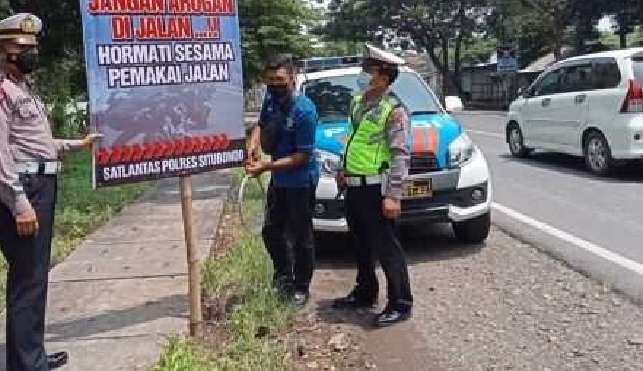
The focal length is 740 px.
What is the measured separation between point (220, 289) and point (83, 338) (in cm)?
109

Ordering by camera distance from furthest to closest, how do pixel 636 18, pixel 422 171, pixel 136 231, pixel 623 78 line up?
pixel 636 18 → pixel 623 78 → pixel 136 231 → pixel 422 171

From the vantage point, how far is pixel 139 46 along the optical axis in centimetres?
405

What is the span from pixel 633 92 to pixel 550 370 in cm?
657

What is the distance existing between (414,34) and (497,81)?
5824 millimetres

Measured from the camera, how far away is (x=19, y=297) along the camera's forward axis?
3553 millimetres

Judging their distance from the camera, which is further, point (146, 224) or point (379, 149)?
point (146, 224)

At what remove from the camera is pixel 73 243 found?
24.0 ft

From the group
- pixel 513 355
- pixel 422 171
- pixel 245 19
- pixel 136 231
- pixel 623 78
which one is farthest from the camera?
pixel 245 19

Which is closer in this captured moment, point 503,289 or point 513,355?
point 513,355

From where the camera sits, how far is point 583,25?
30.3 meters

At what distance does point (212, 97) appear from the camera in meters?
4.43

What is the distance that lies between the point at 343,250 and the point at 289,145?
2.22 metres

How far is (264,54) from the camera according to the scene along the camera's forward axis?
22117 millimetres

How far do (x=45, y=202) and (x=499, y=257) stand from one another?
13.2 feet

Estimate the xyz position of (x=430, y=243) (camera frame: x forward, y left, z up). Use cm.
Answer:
(693, -101, -53)

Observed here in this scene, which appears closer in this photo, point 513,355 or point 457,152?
point 513,355

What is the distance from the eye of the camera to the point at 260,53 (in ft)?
72.3

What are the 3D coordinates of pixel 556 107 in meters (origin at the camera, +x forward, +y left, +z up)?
(11.49, -3.60, 1.20)

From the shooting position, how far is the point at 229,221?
27.3ft

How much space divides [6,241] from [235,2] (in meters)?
1.98

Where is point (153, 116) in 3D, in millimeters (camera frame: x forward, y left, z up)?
(4191, 968, 400)

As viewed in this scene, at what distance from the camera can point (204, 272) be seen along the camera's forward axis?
5.49 m
